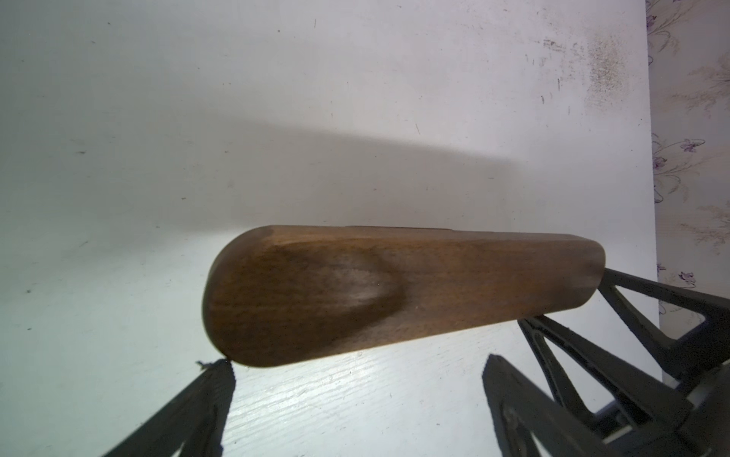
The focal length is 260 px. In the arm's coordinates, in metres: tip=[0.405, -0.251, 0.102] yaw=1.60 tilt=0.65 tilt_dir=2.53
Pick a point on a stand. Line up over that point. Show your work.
Stand: pixel (395, 293)
Going straight down, the gripper lands at: (351, 359)
Offset right in the picture ≈ 0.018 m
Offset up in the picture ≈ 0.024 m
Picture right, in the arm's axes = (cos(yaw), sin(yaw)) = (cos(1.60), sin(1.60)) = (-0.029, 1.000)
Picture up, in the arm's axes = (-sin(yaw), cos(yaw)) = (-1.000, -0.029)
Move = offset right × picture right + offset up × picture up = 0.018 × (-0.029, 1.000) + 0.024 × (-1.000, -0.029) = (-0.025, 0.017) m
New position = tip + move = (0.405, -0.251) + (-0.025, 0.017) = (0.380, -0.234) m
Distance to move = √((-0.025)² + 0.017²) = 0.030 m
Lined up to begin with (within 0.02 m)? 0.030 ≥ 0.02, so no
